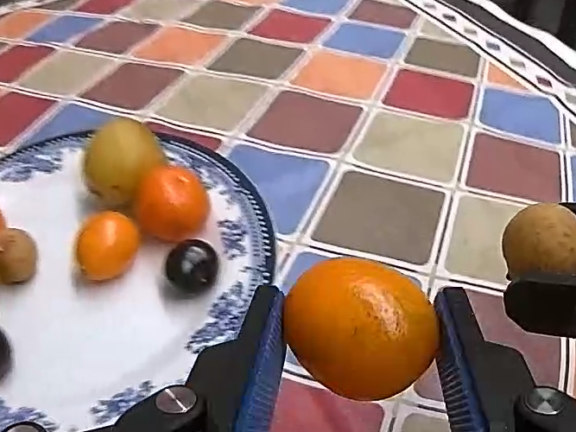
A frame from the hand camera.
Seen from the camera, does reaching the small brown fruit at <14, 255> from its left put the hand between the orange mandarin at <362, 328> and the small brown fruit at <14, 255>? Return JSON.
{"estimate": "no"}

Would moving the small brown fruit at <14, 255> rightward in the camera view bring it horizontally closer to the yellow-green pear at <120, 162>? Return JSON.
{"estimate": "yes"}

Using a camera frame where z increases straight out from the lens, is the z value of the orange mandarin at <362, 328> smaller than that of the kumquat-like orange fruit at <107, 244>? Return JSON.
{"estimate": "yes"}

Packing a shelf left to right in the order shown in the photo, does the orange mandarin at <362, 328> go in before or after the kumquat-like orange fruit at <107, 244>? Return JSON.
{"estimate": "after"}

